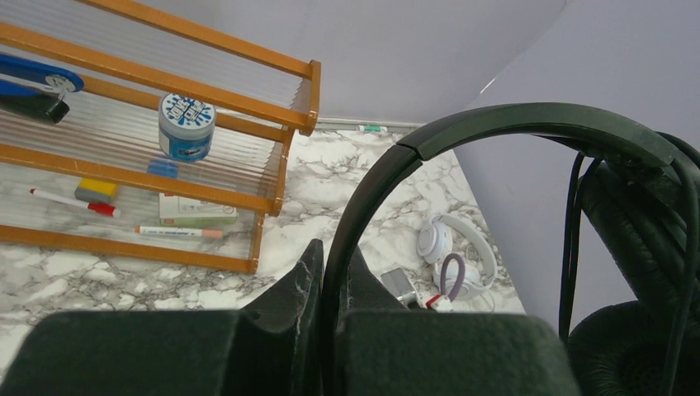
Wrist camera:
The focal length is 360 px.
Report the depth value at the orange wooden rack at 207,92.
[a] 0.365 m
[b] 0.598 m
[a] 0.365 m
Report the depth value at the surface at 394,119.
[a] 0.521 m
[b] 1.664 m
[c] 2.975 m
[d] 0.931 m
[d] 0.931 m
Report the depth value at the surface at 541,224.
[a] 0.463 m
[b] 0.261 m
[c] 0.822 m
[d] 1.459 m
[c] 0.822 m
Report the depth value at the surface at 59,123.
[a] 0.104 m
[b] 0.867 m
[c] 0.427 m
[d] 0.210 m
[c] 0.427 m
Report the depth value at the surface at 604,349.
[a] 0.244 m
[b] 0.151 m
[b] 0.151 m
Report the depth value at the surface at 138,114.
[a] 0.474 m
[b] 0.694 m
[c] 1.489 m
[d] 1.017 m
[a] 0.474 m
